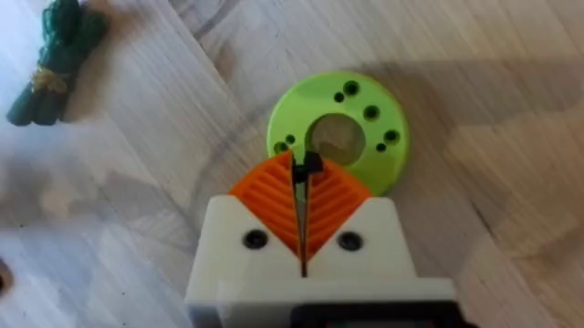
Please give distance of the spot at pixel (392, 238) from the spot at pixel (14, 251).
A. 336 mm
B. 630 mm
A. 336 mm
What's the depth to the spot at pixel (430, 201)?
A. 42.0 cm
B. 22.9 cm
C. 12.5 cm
B. 22.9 cm
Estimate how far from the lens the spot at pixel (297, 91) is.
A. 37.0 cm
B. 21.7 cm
B. 21.7 cm
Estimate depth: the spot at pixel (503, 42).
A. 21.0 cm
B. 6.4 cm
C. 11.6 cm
A. 21.0 cm
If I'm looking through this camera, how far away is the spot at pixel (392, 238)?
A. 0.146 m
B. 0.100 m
A. 0.146 m
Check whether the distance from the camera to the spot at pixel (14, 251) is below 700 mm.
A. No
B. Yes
B. Yes
